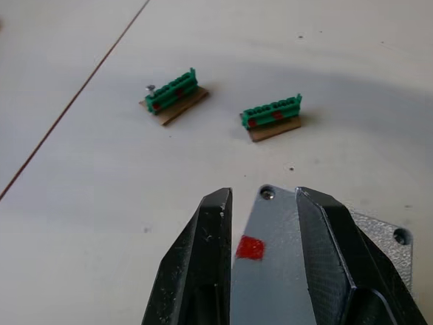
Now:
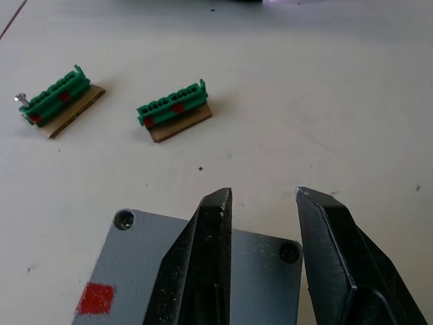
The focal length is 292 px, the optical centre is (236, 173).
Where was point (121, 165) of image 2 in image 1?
[223, 156]
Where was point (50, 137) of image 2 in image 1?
[163, 124]
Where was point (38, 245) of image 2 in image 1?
[154, 211]
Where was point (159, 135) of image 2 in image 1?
[257, 136]
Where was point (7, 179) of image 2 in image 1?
[128, 154]
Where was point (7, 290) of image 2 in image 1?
[130, 243]
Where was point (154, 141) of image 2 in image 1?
[252, 140]
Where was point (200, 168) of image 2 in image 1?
[291, 168]
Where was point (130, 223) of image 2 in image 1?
[272, 195]
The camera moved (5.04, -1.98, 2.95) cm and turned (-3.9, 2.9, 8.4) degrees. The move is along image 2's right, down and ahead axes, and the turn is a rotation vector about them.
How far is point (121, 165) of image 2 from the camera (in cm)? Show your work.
In image 1: (223, 156)
Lens distortion: small
With the camera's turn undone = (223, 156) rotated by (3.9, -2.9, -8.4) degrees = (204, 139)
Parallax in x = 204 - 121 = 83 px
Pixels from centre = 204 - 236 = -32 px
Depth = (focal length * move right - pixels from centre * move ahead) / parallax = (292 * 5.04 - (-32) * 2.95) / 83 = (1471.68 - (-94.4)) / 83 = 1566.08 / 83 = 18.9 cm
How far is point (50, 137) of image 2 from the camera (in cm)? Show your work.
In image 1: (163, 124)
Lens distortion: small
With the camera's turn undone = (163, 124) rotated by (3.9, -2.9, -8.4) degrees = (138, 115)
Parallax in x = 138 - 50 = 88 px
Pixels from centre = 138 - 236 = -98 px
Depth = (focal length * move right - pixels from centre * move ahead) / parallax = (292 * 5.04 - (-98) * 2.95) / 88 = (1471.68 - (-289.1)) / 88 = 1760.78 / 88 = 20.0 cm
